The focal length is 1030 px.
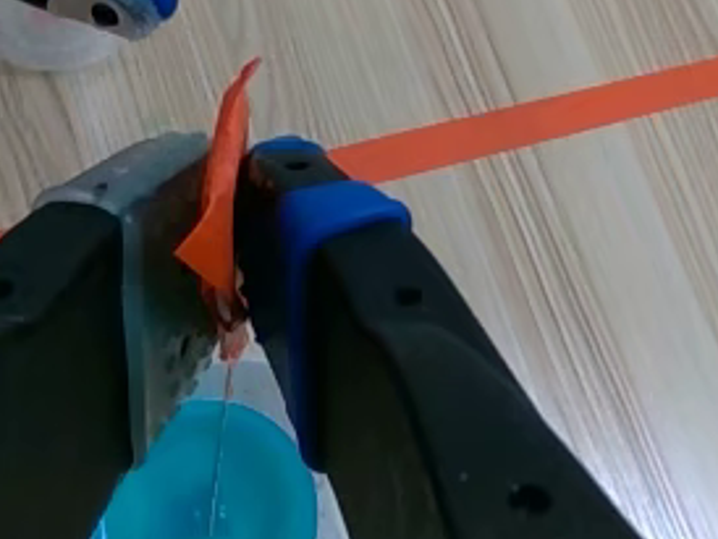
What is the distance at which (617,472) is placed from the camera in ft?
1.49

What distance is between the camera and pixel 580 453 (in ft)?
1.48

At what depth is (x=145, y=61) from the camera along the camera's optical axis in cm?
43.2

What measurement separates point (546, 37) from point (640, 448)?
0.20 m

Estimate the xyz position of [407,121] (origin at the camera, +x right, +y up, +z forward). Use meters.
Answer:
(0.022, 0.068, 0.462)

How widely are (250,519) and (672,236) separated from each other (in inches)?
9.33

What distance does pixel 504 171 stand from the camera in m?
0.47

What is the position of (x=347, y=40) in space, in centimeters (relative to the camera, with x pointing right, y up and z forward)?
(-0.5, 10.5, 46.3)

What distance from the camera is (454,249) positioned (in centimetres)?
45.4

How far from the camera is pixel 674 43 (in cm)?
51.5

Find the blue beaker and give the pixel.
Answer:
(218, 537)

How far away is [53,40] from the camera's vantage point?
0.41 metres

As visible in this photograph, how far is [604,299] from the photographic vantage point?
0.47 meters
